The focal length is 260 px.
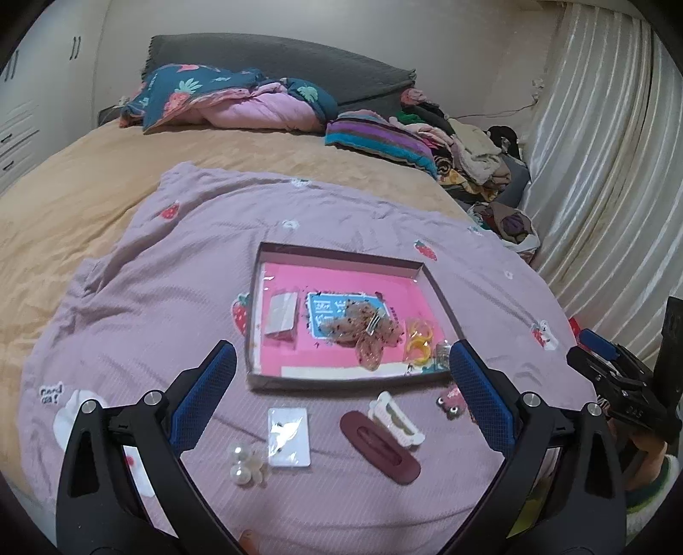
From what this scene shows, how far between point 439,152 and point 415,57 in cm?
101.4

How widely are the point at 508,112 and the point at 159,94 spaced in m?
2.562

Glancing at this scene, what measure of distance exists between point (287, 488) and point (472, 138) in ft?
7.129

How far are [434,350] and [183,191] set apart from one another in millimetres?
577

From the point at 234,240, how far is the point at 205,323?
0.175 metres

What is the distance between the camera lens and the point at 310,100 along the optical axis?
1095 millimetres

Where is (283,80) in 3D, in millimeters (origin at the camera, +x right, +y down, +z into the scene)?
(-303, -1016, 1097)

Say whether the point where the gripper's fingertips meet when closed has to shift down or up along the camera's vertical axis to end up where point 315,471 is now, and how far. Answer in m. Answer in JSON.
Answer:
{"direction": "down", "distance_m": 0.164}

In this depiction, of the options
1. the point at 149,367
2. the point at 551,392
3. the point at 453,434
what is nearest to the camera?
the point at 149,367

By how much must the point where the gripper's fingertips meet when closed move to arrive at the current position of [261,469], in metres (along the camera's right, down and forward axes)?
(-0.075, 0.154, 0.060)

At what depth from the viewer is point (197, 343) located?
0.275 m

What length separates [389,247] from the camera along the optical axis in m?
0.554

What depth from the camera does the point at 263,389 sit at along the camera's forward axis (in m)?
0.261

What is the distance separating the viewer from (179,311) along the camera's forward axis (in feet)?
0.970

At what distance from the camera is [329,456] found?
0.222 metres

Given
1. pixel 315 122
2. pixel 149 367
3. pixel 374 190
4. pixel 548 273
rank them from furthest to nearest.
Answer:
pixel 548 273 → pixel 315 122 → pixel 374 190 → pixel 149 367

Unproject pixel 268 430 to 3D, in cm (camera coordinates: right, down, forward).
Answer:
(-7.4, 16.2, 22.6)

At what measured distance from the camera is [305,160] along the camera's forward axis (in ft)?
2.892

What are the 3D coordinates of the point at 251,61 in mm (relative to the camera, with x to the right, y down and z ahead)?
(-656, -1545, 1387)

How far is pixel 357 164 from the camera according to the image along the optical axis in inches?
39.84

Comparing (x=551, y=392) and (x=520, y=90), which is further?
(x=520, y=90)

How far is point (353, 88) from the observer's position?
65.37 inches

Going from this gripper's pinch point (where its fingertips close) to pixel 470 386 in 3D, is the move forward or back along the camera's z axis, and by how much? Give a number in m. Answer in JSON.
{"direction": "back", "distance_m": 0.044}

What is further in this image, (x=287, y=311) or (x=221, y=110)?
(x=221, y=110)

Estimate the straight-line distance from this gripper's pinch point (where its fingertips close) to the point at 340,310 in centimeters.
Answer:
25.2

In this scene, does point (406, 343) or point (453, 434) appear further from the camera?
point (406, 343)

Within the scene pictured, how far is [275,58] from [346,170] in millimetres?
1409
